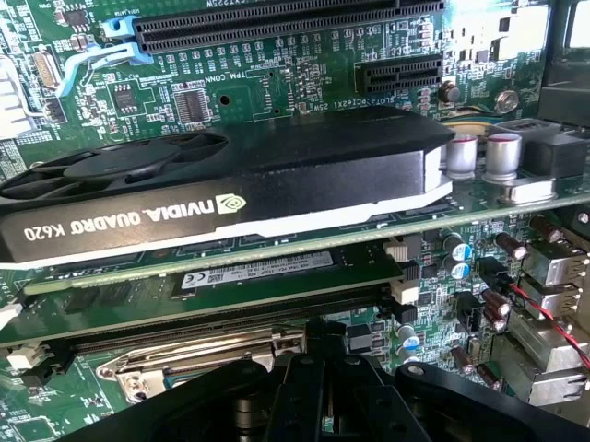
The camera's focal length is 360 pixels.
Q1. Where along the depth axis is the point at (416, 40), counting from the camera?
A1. 0.118 m.

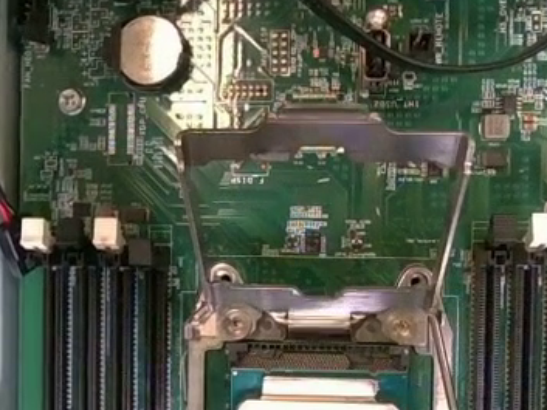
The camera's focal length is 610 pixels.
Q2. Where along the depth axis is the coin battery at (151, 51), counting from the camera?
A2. 0.180 m.

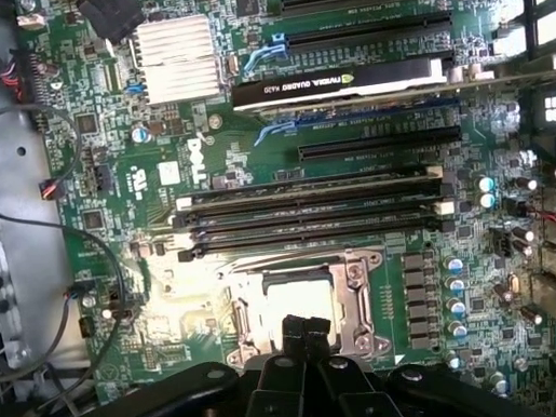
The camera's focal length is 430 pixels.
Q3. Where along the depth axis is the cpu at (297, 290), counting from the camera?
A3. 0.257 m.

